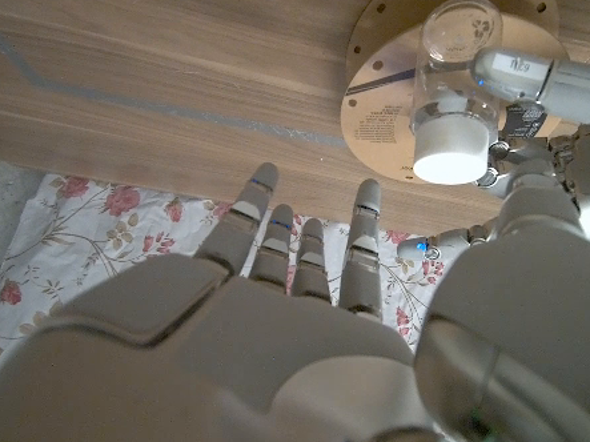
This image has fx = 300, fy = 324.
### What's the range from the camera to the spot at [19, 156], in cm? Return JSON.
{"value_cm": 62.0}

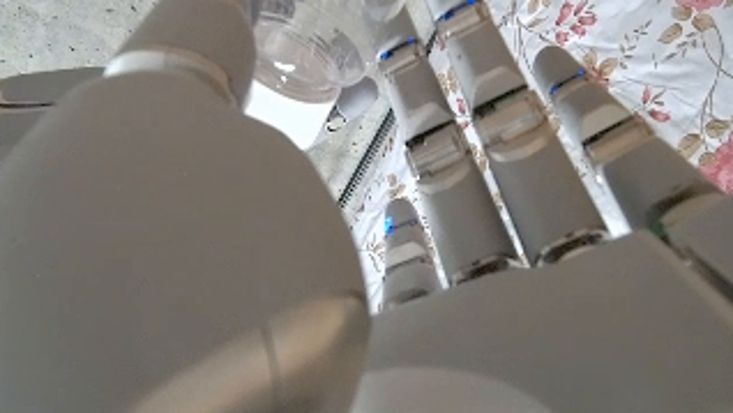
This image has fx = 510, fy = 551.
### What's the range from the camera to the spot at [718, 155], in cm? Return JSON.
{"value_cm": 49.3}

